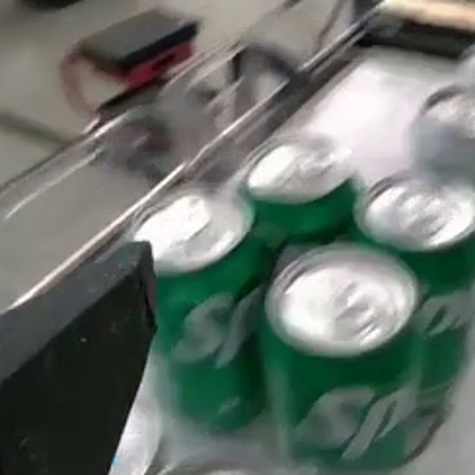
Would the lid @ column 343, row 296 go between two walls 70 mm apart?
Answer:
yes
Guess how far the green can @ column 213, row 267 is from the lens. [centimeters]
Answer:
26.8 cm
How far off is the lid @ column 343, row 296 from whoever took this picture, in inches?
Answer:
9.7 in
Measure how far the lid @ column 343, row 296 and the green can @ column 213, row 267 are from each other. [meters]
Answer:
0.059 m
